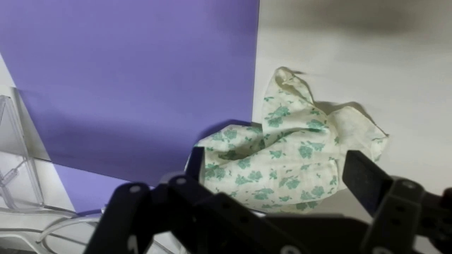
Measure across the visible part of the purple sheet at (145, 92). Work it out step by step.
Real size ≈ 25.6 cm
Edge pixels: (19, 92), (252, 92)
Size in the image = 252 − 19 = 233 px
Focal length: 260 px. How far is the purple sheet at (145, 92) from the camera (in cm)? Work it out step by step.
Depth = focal length × real size ÷ size in the image = 260 × 25.6 ÷ 233 = 28.6 cm
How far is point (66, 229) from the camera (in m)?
0.424
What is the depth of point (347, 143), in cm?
28.0
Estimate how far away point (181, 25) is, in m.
0.235
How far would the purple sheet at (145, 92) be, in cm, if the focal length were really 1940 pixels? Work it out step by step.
Depth = focal length × real size ÷ size in the image = 1940 × 25.6 ÷ 233 = 213.2 cm
